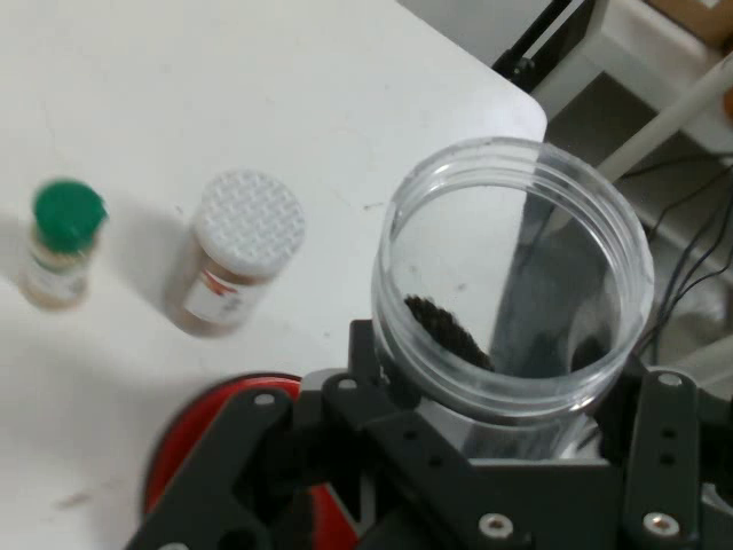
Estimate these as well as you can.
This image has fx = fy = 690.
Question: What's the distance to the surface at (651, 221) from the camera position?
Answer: approx. 128.2 cm

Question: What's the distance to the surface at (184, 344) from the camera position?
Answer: approx. 47.5 cm

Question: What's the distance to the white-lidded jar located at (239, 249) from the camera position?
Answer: approx. 39.1 cm

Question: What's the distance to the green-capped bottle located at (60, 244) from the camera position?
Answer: approx. 37.6 cm

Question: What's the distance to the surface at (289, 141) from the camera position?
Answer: approx. 59.3 cm

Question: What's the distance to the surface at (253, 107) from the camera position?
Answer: approx. 59.1 cm

